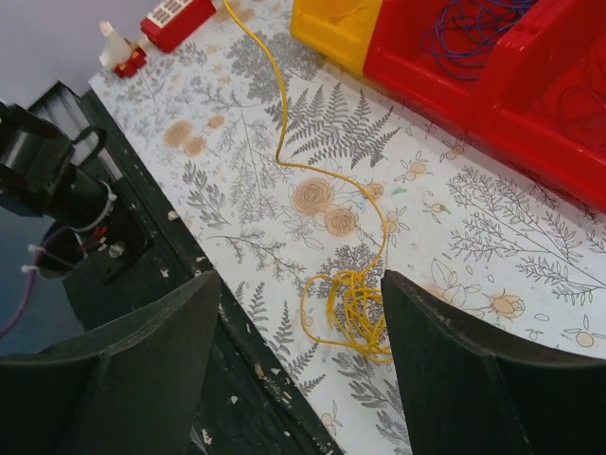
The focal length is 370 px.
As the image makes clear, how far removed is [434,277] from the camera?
0.924 ft

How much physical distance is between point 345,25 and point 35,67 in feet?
1.611

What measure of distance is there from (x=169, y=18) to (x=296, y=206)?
1.222 ft

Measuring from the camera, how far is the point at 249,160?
39.7cm

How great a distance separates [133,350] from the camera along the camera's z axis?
0.074 metres

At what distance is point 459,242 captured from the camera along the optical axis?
0.938 ft

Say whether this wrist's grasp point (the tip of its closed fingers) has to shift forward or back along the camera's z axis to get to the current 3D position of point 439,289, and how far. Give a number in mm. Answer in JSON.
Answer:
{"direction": "forward", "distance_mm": 128}

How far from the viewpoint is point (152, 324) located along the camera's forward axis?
0.290 feet

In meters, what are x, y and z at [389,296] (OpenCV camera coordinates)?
(0.031, 0.023, 0.133)

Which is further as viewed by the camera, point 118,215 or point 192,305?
point 118,215

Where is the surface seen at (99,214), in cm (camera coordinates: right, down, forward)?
(-23.1, -1.9, 41.9)

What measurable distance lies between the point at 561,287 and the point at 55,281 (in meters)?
0.496

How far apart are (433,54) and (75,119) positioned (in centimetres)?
52.0

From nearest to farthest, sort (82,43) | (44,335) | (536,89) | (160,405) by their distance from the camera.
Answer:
(160,405) < (536,89) < (44,335) < (82,43)

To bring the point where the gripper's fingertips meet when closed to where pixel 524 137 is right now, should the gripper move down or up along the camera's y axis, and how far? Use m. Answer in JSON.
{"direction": "up", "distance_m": 0.086}

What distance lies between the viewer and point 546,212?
273 mm

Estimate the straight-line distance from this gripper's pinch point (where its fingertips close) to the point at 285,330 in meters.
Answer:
0.168

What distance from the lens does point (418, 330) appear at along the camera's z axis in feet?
0.328

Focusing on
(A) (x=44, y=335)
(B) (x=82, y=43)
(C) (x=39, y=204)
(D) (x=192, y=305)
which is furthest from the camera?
(B) (x=82, y=43)

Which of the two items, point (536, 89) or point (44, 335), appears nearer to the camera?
point (536, 89)

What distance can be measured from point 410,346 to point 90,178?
0.411m

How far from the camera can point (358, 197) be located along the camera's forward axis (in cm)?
33.3

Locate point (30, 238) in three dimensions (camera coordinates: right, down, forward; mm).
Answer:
(-355, 9, 479)

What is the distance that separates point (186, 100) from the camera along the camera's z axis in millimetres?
480

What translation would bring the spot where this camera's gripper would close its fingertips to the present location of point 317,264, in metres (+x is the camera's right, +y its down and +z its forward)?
(0.014, 0.009, 0.170)

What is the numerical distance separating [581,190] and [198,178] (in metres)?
0.347

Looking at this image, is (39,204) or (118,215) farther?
(118,215)
